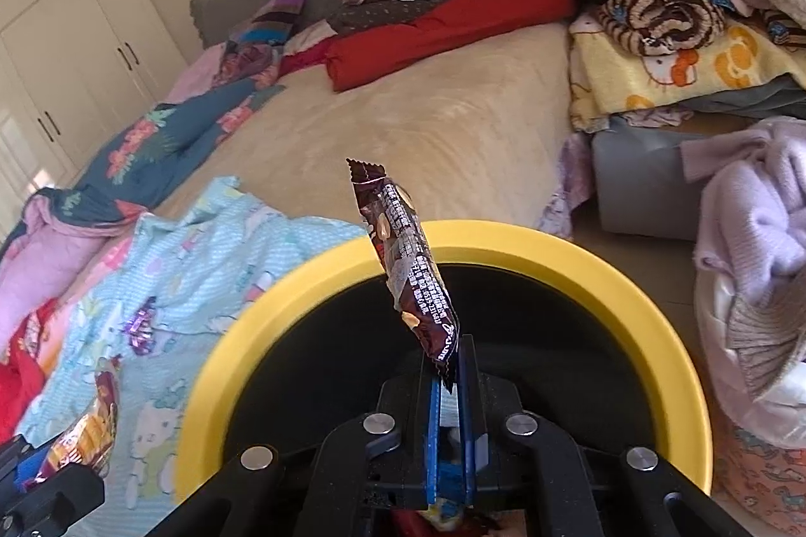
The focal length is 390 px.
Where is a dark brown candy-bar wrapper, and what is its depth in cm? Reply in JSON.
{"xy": [417, 287], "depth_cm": 11.3}
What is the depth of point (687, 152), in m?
0.532
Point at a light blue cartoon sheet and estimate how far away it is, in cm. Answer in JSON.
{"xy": [205, 265], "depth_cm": 38.9}
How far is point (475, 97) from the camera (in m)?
0.493
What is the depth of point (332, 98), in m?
0.727
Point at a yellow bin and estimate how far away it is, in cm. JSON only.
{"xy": [502, 250], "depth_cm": 22.7}
